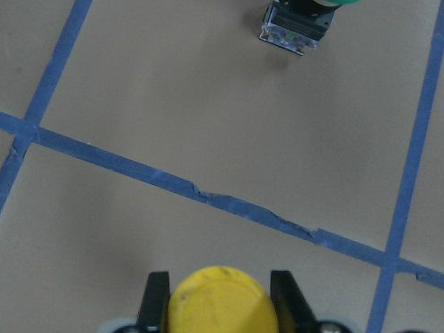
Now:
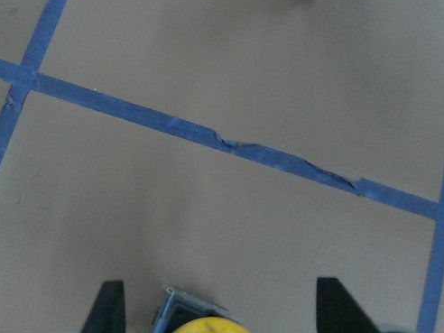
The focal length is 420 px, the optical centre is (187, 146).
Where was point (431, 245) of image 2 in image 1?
[376, 289]
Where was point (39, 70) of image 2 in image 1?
[40, 125]
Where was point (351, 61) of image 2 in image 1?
[316, 124]
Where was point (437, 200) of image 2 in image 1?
[383, 250]
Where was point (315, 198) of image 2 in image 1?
[277, 245]
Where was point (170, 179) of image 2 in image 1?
[151, 225]
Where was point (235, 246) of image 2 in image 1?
hidden
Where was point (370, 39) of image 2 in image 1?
[334, 104]
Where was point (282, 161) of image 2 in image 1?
[251, 211]
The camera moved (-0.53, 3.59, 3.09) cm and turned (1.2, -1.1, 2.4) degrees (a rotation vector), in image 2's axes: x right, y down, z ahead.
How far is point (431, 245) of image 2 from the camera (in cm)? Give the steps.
Match in image 1: (376, 289)
Lens distortion: small
Corrected for the turn = (376, 289) rotated by (-1.2, 1.1, -2.4) degrees = (393, 292)
Parallax in y = 292 - 245 = 47 px
Pixels from centre = 292 - 146 = 146 px
Depth = (focal length × move down - pixels from centre × move ahead) / parallax = (420 × 3.59 - 146 × 3.09) / 47 = (1507.8 - 451.14) / 47 = 1056.66 / 47 = 22.5 cm
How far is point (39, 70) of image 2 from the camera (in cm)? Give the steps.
Match in image 1: (40, 125)
Lens distortion: small
Corrected for the turn = (40, 125) rotated by (-1.2, 1.1, -2.4) degrees = (49, 140)
Parallax in y = 140 - 70 = 70 px
Pixels from centre = 140 - 146 = -6 px
Depth = (focal length × move down - pixels from centre × move ahead) / parallax = (420 × 3.59 - (-6) × 3.09) / 70 = (1507.8 - (-18.54)) / 70 = 1526.34 / 70 = 21.8 cm
